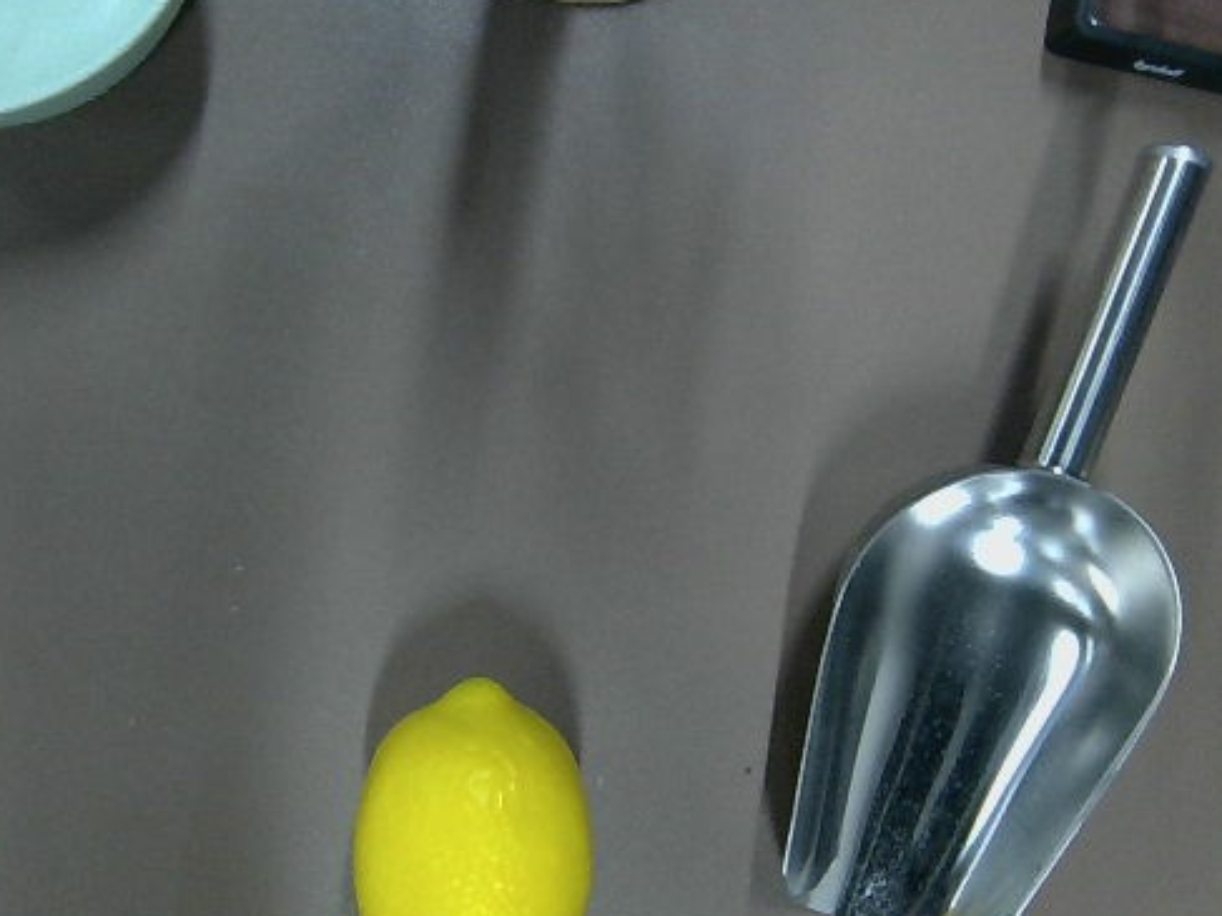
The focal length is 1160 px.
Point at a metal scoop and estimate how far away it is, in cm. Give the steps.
Location: (1004, 626)
Edges: (940, 489), (1178, 638)
Size in pixels = sqrt((1178 - 940)^2 + (638 - 489)^2) = 281 px
True size: about 7.9 cm
Distance = focal length * true size / size in pixels = 1160 * 7.9 / 281 = 32.6 cm
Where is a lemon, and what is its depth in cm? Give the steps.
Location: (475, 814)
Edges: (355, 857), (590, 857)
Size in pixels = 590 - 355 = 235 px
True size: about 6.2 cm
Distance = focal length * true size / size in pixels = 1160 * 6.2 / 235 = 30.6 cm
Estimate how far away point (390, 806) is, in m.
0.30
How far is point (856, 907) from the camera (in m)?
0.35
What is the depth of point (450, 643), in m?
0.35
